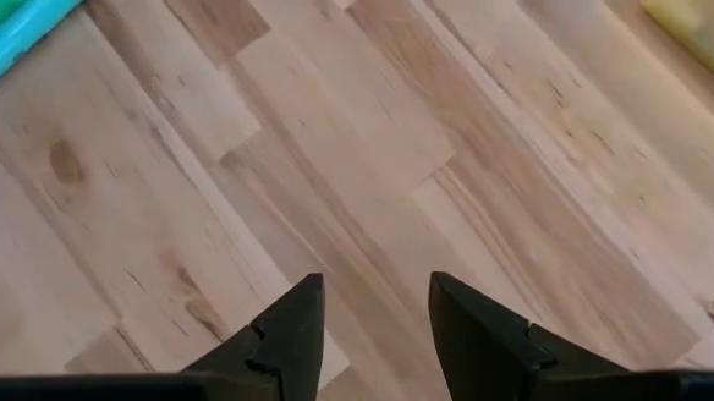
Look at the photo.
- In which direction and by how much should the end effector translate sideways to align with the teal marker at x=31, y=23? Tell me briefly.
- My estimate is 203 mm left.
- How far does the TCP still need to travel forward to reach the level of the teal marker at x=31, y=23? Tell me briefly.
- It's 173 mm.
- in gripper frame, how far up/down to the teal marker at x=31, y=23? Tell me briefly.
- The gripper should go 84 mm up.
